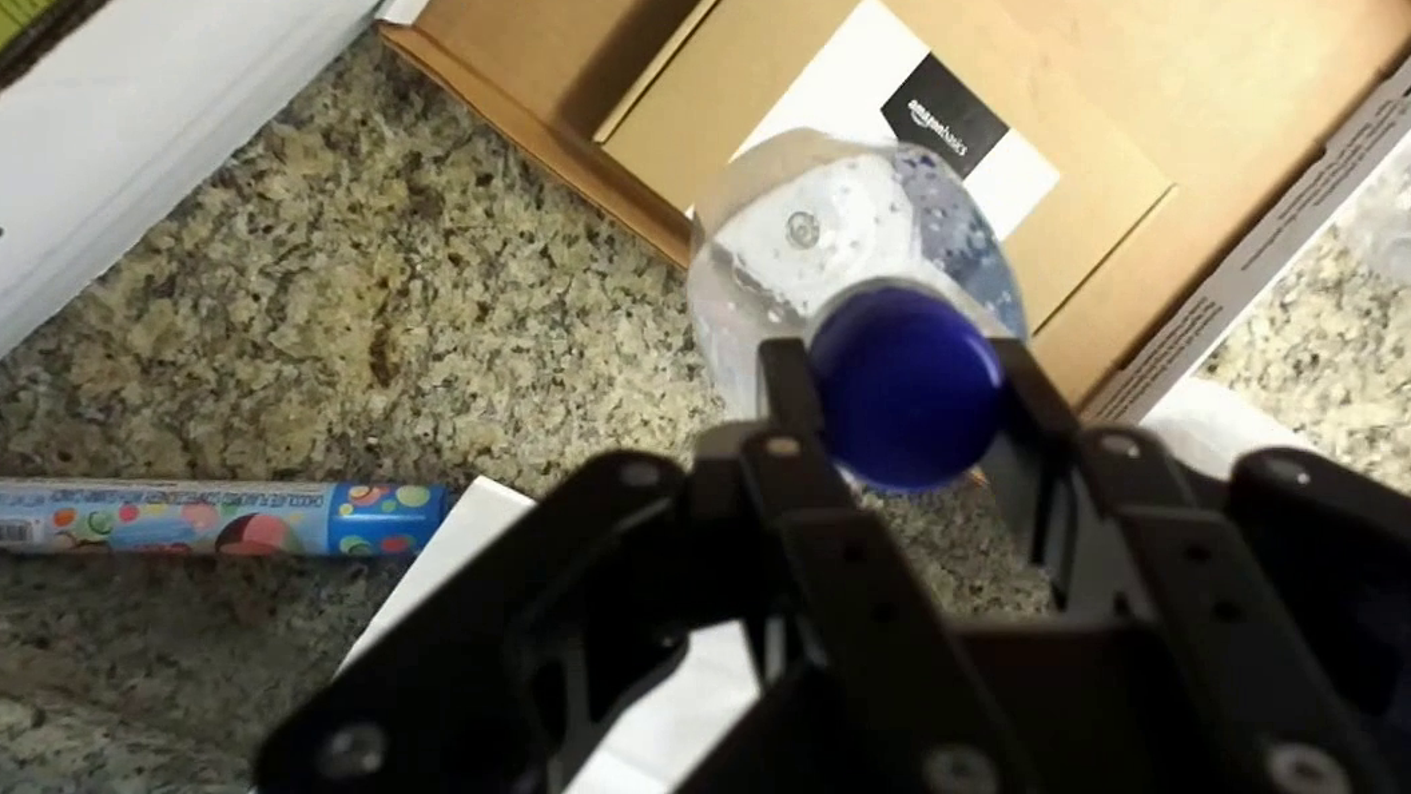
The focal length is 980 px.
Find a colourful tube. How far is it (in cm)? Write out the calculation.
Position in the image: (233, 517)
Edges: (191, 553), (192, 481)
Size in pixels = √((192 − 191)² + (553 − 481)²) = 72 px
Actual size ≈ 3.3 cm
Depth = focal length × actual size ÷ size in pixels = 980 × 3.3 ÷ 72 = 44.9 cm
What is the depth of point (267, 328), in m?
0.47
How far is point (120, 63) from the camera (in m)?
0.22
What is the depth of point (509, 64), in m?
0.44
